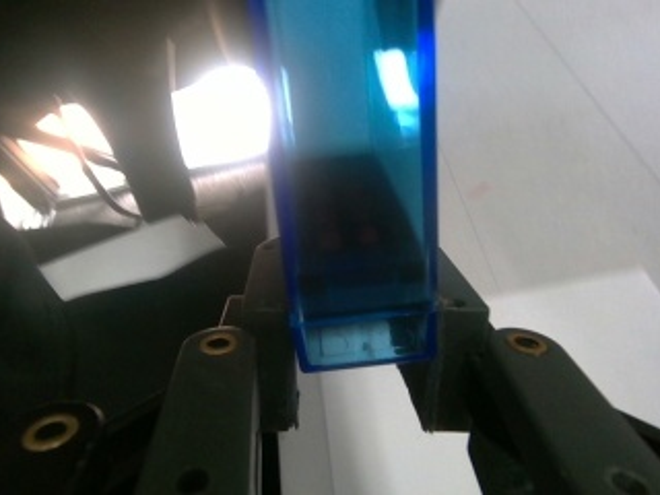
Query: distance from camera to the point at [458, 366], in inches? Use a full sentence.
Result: The depth of the point at [458, 366] is 3.1 in.
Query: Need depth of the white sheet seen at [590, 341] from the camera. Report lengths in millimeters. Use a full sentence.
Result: The camera is separated from the white sheet seen at [590, 341] by 190 mm.
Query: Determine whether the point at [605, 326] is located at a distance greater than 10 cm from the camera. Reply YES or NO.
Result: YES
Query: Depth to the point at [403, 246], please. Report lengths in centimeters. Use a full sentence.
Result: From where the picture was taken, the point at [403, 246] is about 7.6 cm away.
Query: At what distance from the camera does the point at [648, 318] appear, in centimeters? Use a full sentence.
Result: The point at [648, 318] lies at roughly 19.1 cm from the camera.
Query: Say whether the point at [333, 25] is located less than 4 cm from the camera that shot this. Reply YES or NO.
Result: NO
